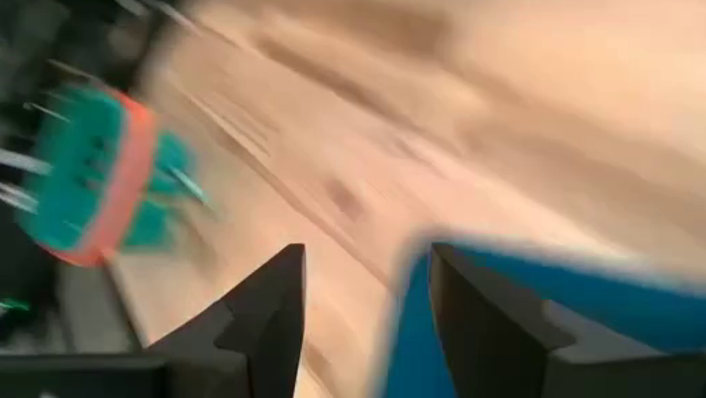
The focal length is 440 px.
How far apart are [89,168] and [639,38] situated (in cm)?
60.3

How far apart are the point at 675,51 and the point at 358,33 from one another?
8.76 inches

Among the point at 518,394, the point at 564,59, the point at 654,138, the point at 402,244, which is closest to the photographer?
the point at 518,394

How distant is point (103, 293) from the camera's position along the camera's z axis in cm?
53.8

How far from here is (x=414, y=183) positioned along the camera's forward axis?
0.998ft

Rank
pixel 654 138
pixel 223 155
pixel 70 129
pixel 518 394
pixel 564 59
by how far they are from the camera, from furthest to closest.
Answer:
pixel 70 129 > pixel 223 155 > pixel 564 59 > pixel 654 138 > pixel 518 394

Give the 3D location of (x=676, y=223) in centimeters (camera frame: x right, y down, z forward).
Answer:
(15.0, 1.1, 21.3)

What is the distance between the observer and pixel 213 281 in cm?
41.2

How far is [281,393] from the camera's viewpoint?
3.04 inches

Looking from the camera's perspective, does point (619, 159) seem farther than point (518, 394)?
Yes

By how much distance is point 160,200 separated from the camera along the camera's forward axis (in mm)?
451

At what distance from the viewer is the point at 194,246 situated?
1.458ft

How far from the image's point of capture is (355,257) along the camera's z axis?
1.047 feet

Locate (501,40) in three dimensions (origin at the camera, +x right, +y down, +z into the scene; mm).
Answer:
(96, -103, 289)

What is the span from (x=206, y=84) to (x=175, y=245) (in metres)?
0.19

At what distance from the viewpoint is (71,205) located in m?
0.54

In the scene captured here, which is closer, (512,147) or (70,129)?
(512,147)

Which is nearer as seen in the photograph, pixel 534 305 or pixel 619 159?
pixel 534 305

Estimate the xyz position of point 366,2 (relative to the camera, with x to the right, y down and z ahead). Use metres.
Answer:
(0.011, -0.168, 0.374)

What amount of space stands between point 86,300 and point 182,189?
9.27 inches

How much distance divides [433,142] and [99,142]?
1.561 ft

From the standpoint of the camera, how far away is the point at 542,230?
0.813ft

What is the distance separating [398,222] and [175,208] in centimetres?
28.1
